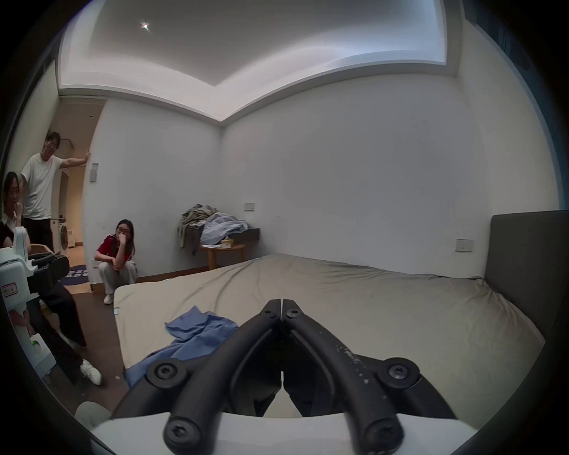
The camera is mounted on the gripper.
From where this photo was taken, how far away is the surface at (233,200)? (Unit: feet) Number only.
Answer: 7.1
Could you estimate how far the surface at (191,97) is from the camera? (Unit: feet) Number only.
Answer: 5.5
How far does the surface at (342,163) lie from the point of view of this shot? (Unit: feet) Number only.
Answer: 4.4
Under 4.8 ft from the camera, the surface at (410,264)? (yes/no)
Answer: yes
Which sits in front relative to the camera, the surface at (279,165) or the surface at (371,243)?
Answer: surface at (371,243)
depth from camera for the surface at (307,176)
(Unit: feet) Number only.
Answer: 5.0
